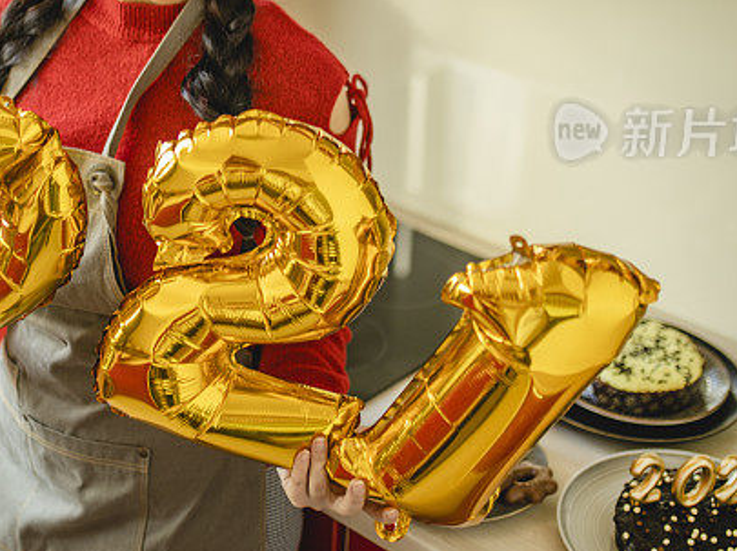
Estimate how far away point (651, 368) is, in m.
1.488
